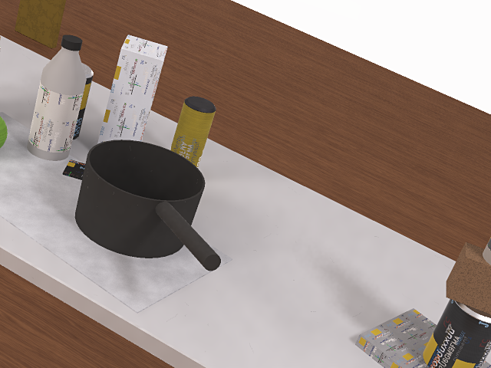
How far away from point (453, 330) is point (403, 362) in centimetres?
8.2

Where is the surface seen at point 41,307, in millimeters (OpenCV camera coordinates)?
(-585, 354, 2436)

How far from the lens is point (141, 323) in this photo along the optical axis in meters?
1.051

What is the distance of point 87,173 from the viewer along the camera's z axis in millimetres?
1163

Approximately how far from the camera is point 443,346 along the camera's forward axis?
109.3 centimetres

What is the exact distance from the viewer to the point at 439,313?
128.6 centimetres

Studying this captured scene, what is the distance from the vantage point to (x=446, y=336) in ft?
3.570

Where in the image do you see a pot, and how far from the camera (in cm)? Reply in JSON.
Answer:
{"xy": [139, 215], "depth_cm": 113.8}

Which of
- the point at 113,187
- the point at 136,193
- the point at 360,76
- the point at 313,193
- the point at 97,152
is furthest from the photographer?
the point at 360,76

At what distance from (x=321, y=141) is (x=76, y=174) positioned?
9.600ft

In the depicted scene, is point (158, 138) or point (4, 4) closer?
point (158, 138)

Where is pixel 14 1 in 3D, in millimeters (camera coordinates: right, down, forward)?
(-1250, -984, 4602)

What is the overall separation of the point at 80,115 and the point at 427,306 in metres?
0.633

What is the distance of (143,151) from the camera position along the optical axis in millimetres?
1276

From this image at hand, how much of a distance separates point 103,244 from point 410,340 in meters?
0.441

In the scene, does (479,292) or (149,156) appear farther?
(149,156)

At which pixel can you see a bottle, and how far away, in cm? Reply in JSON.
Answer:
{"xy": [58, 103], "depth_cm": 129.1}

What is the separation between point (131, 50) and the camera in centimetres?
131.9

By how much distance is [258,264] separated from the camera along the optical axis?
4.116ft
